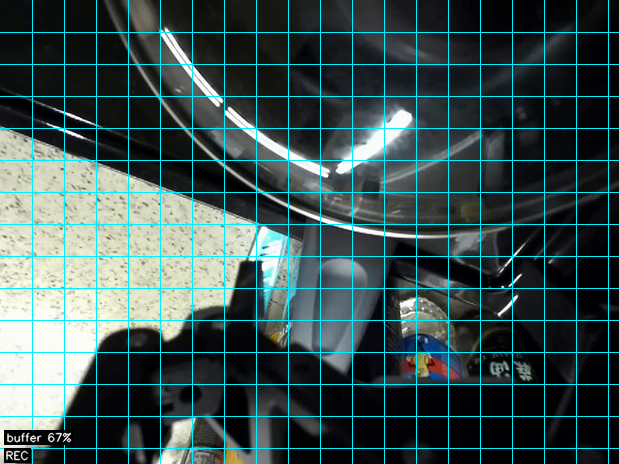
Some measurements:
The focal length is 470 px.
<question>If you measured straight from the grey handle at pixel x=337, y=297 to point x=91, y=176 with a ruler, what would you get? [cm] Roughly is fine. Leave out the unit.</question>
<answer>25</answer>
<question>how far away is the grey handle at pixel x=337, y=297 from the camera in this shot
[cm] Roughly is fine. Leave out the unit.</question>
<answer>21</answer>
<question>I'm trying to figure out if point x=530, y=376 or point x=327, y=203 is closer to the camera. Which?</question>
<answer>point x=327, y=203</answer>
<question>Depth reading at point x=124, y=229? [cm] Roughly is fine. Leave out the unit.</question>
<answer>39</answer>
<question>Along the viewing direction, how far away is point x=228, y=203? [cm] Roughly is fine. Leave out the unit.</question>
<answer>29</answer>
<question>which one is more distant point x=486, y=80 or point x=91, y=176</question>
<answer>point x=91, y=176</answer>
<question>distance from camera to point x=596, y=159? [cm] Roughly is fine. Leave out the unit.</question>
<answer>16</answer>
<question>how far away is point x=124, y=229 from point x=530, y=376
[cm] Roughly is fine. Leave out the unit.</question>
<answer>33</answer>
